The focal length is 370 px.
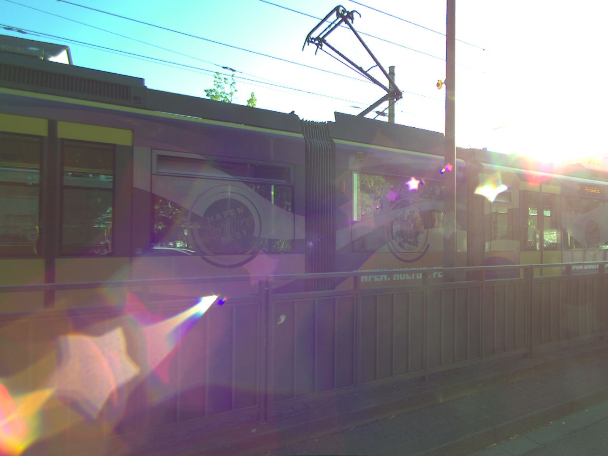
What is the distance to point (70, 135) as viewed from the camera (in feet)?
14.1

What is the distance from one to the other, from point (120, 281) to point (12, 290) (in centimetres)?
98

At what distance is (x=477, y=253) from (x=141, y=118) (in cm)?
615

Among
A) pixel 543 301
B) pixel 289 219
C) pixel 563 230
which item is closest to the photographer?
pixel 543 301

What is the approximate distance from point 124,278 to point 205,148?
1808 millimetres

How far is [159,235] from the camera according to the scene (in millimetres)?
4702

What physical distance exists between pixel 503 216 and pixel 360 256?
12.0 ft

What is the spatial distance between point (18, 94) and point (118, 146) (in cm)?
103

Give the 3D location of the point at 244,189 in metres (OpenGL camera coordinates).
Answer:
(-0.79, 0.49, -5.05)

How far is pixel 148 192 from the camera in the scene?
182 inches

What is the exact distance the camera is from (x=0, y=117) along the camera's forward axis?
13.5 feet

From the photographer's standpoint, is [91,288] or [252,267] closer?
[91,288]

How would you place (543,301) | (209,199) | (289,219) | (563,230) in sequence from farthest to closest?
(563,230) > (289,219) > (209,199) > (543,301)

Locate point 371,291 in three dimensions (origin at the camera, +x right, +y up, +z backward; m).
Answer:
(1.13, -1.00, -6.09)

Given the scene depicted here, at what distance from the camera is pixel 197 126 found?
4911 mm

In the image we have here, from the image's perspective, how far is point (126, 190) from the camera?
4539 mm

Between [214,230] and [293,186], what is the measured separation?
4.31 ft

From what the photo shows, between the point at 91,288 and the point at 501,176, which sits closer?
the point at 91,288

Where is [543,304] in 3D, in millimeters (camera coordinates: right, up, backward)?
(2557, -784, -3816)

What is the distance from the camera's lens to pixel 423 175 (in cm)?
667

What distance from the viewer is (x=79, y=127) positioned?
436 cm

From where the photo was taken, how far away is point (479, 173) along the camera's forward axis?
723 centimetres

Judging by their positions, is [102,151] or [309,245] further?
[309,245]
